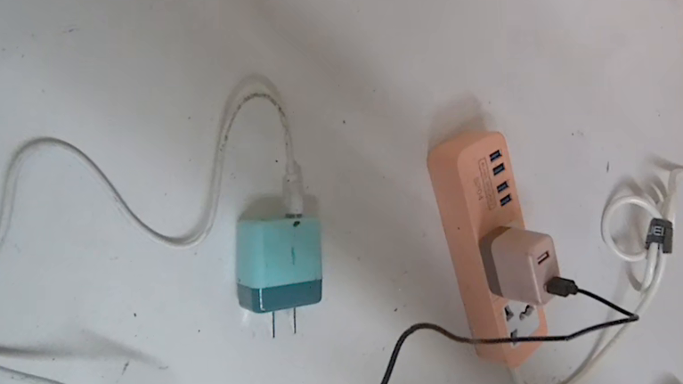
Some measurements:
Q1. What width must the gripper clear to close on the teal charger in mm?
A1. around 44 millimeters

Q2. The orange power strip and the teal charger: which one is nearer to the camera?
A2. the teal charger

Q3. How far from the orange power strip at x=471, y=173 is the teal charger at x=275, y=243 in mm?
A3. around 142 millimeters

